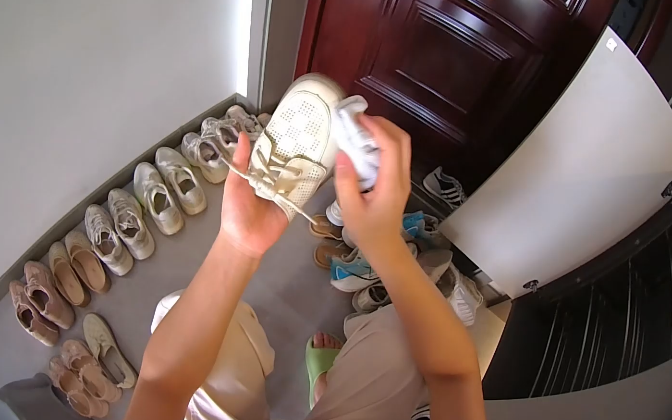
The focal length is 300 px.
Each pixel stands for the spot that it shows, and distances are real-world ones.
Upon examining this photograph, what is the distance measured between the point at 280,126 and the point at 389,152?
0.366ft

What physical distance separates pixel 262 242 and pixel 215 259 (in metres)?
0.056

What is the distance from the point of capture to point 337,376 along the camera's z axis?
0.409 metres

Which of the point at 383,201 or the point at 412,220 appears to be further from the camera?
the point at 412,220

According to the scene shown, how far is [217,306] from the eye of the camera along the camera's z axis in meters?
0.296

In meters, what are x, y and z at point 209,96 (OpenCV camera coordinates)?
(-0.438, -0.399, 0.917)

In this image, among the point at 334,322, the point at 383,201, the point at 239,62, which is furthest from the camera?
the point at 239,62

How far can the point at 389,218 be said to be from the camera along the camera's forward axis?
28.6 centimetres

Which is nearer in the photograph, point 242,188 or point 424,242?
point 242,188

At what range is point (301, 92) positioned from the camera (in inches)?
10.78

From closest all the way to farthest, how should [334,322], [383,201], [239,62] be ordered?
[383,201] → [334,322] → [239,62]

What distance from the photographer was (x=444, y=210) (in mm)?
1132

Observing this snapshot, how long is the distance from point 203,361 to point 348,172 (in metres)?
0.269

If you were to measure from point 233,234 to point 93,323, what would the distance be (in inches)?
27.26

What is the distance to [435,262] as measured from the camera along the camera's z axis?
2.651 ft

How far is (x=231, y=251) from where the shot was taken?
0.302 meters

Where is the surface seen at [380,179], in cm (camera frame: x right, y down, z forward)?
(4.2, -2.7, 27.5)

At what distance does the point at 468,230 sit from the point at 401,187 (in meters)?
0.616

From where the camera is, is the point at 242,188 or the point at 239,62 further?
the point at 239,62

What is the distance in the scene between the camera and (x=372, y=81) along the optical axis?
0.960 meters

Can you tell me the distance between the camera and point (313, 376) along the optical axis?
70.1 cm

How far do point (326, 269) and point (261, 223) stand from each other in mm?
590

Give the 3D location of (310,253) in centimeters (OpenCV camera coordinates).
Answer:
(-7.7, 13.0, 88.7)
